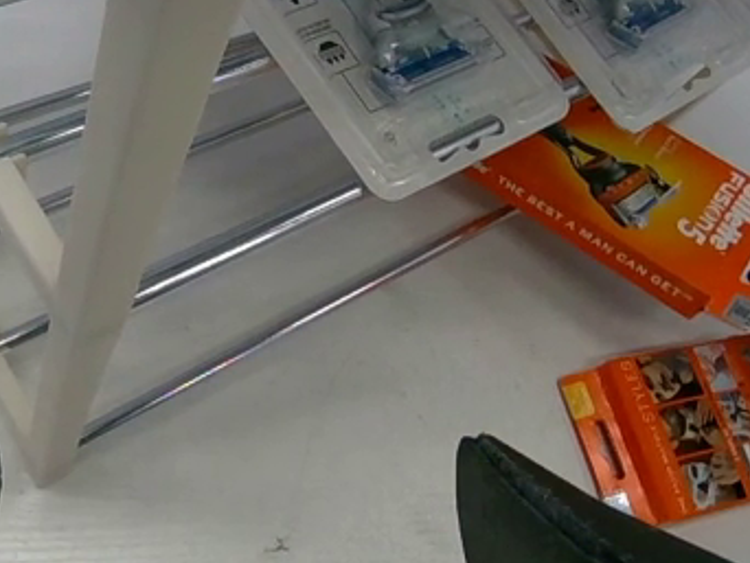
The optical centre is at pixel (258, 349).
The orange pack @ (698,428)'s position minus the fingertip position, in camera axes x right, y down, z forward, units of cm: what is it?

(26.3, 2.9, 35.4)

